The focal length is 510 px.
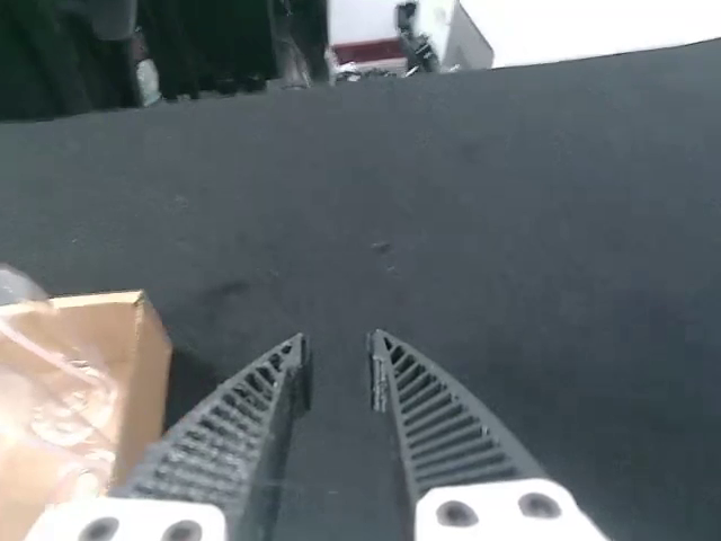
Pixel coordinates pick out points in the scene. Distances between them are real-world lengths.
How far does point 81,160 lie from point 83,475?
0.663 feet

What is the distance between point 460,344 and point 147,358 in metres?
0.143

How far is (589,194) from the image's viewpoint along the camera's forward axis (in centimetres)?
30.1

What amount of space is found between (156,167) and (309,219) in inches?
4.31

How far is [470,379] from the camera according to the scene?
240 mm

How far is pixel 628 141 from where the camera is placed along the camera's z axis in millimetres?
324

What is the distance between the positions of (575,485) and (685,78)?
301 mm

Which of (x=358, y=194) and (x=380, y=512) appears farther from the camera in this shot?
(x=358, y=194)

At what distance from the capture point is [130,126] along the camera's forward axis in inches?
13.71

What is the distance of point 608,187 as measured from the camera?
11.95 inches

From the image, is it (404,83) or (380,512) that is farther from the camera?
(404,83)

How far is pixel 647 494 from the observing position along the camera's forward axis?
0.690ft

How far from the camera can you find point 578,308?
10.20 inches

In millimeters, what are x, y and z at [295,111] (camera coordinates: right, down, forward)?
(-40, -107, 354)

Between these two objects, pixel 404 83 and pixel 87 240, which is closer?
pixel 87 240

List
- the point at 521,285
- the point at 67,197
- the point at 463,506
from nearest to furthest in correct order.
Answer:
the point at 463,506 → the point at 521,285 → the point at 67,197

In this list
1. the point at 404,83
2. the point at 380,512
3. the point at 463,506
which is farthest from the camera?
the point at 404,83

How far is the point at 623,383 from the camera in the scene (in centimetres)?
23.7

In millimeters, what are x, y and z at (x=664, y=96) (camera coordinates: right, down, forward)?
(212, -115, 348)

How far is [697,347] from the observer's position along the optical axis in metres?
0.246

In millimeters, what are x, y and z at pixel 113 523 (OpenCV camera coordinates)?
(-35, 37, 74)

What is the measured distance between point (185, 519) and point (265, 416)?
0.028 metres

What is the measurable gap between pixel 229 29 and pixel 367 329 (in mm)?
951
